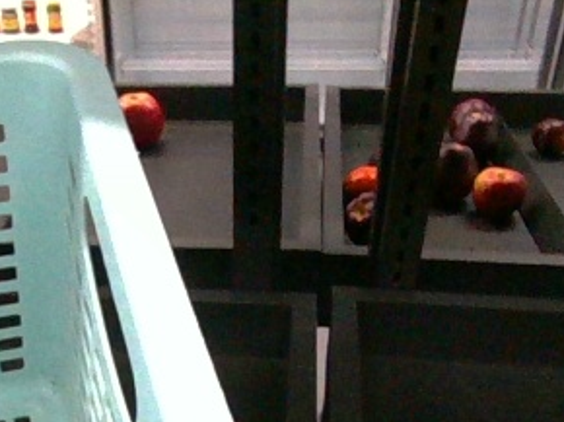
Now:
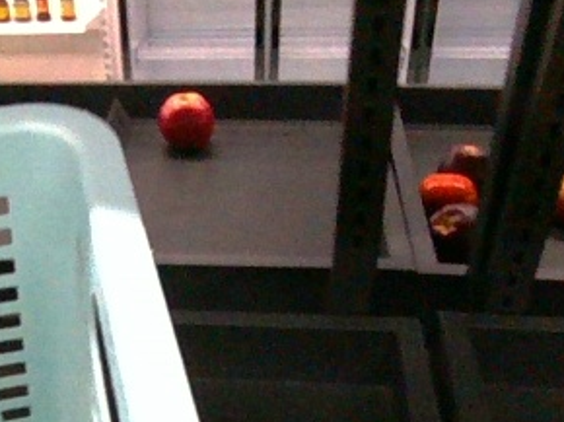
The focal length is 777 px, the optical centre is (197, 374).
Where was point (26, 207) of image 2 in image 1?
[20, 134]
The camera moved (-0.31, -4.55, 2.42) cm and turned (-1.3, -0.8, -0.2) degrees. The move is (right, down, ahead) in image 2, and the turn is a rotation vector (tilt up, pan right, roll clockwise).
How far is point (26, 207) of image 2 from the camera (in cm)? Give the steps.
Same point in image 1: (20, 134)
Lens distortion: small
Without the rotation = (20, 134) rotated by (1.3, 0.8, 0.2) degrees = (31, 115)
Parallax in y = 115 - 207 = -92 px
Pixels from centre = 115 - 374 = -259 px
Depth = (focal length · move down - pixels from centre · move ahead) / parallax = (777 · (-4.55) - (-259) · 2.42) / (-92) = (-3535.35 - (-626.78)) / (-92) = -2908.57 / (-92) = 31.6 cm
